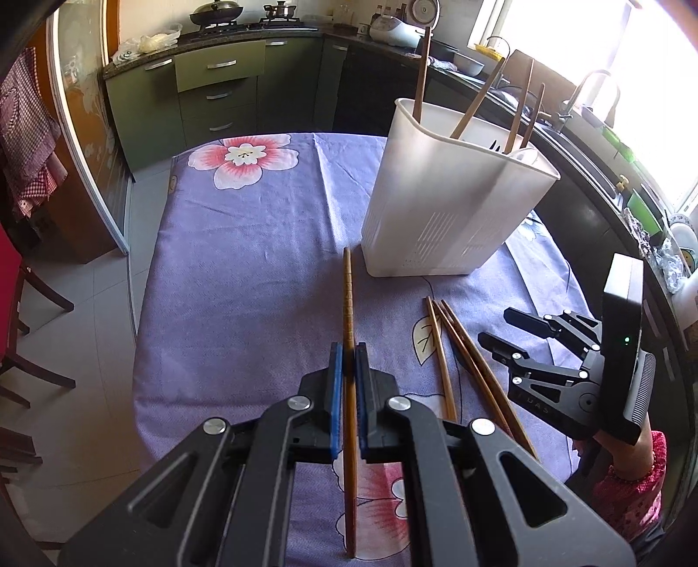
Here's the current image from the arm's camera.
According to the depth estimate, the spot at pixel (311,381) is 94 mm from the camera.
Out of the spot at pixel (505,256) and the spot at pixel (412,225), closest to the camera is the spot at pixel (412,225).
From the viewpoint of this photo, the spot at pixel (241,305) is 223 mm away.
